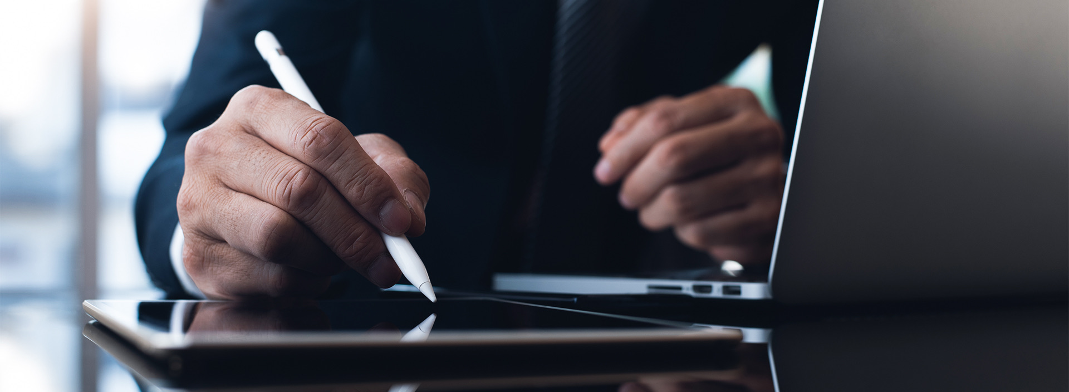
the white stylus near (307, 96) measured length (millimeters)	144
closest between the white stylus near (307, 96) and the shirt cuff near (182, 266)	white stylus
